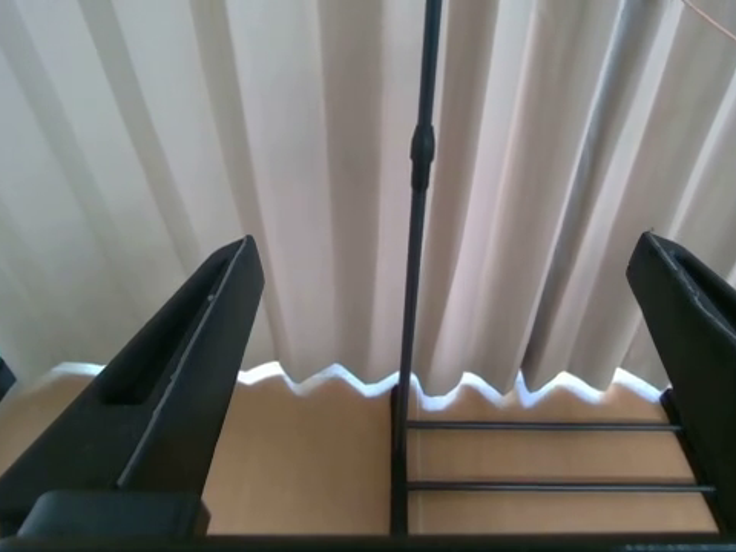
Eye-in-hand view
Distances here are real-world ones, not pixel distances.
From the spot at pixel [129, 233] to the spot at pixel [632, 402] it is 4.5 feet.
By my estimate, the spot at pixel [632, 402] is 4.5 feet from the camera.
The range from the camera to the spot at pixel [488, 307] is 4.1 feet.
The distance from the camera to the spot at pixel [129, 233] is 3.8 feet.
